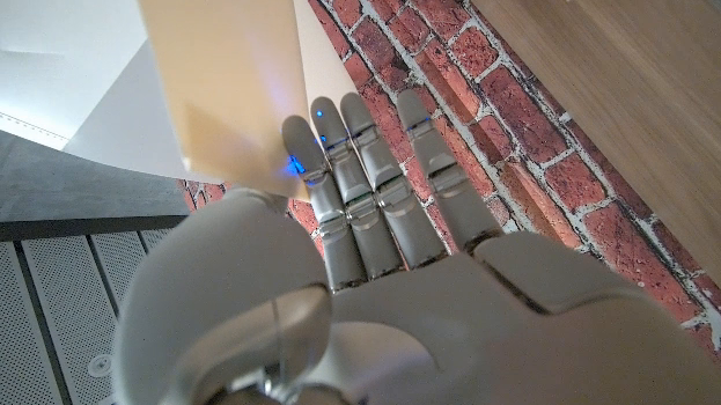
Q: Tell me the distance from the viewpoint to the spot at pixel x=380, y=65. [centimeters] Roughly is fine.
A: 59cm
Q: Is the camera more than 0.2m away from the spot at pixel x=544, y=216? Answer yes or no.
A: Yes
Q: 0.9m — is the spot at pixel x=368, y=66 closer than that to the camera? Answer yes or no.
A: Yes
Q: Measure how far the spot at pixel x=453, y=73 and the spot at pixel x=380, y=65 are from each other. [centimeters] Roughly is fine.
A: 16cm
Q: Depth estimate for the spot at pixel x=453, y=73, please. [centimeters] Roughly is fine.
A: 53cm
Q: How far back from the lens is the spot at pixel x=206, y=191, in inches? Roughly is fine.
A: 28in
